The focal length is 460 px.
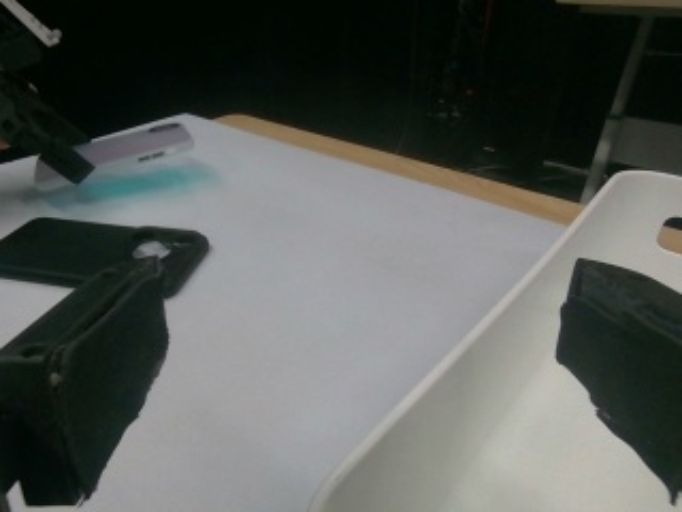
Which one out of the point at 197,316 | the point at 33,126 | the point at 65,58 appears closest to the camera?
the point at 197,316

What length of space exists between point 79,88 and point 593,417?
4.088ft

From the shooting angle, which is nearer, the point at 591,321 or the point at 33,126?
the point at 591,321

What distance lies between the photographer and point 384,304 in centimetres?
31.3

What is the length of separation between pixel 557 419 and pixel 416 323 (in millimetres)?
94

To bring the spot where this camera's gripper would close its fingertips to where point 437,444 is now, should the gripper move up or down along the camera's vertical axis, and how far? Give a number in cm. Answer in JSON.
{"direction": "down", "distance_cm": 5.7}

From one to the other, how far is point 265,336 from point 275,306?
1.14 inches

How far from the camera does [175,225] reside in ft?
1.30

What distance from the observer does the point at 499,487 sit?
20.4cm

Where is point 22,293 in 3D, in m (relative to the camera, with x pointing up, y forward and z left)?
(-0.026, 0.311, 0.223)

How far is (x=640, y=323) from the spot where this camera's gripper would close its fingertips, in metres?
0.06

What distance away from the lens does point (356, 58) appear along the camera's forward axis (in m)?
1.51

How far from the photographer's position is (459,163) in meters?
2.09

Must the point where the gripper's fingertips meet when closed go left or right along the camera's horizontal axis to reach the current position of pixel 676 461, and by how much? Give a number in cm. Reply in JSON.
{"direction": "right", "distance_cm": 4.7}

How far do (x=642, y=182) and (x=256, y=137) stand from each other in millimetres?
446

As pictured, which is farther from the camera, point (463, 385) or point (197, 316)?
point (197, 316)

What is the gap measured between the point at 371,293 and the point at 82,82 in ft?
3.62

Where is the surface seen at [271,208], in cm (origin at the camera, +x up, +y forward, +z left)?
(4.5, 42.9, 6.5)

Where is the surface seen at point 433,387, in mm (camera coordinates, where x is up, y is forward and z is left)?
(-37, 132, -26)

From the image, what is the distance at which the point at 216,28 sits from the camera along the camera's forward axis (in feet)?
4.59

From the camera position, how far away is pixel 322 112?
1591mm

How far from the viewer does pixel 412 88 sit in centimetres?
149.8

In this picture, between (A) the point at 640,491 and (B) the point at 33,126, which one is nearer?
(A) the point at 640,491

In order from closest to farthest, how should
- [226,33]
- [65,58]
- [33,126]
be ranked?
[33,126] < [65,58] < [226,33]

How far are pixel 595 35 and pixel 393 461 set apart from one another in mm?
2172

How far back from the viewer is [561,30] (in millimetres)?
1477

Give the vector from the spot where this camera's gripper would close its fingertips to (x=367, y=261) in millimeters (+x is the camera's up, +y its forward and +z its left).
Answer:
(2, 243, -17)
